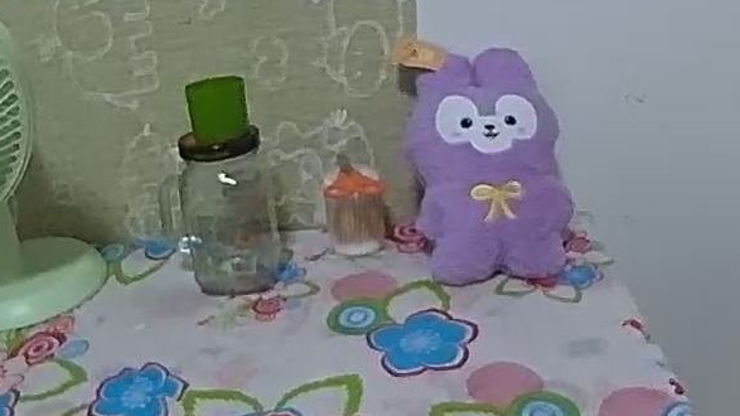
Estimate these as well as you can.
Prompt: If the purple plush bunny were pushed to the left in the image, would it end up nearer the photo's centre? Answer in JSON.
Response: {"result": "yes"}

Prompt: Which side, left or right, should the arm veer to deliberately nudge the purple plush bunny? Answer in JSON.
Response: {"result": "right"}

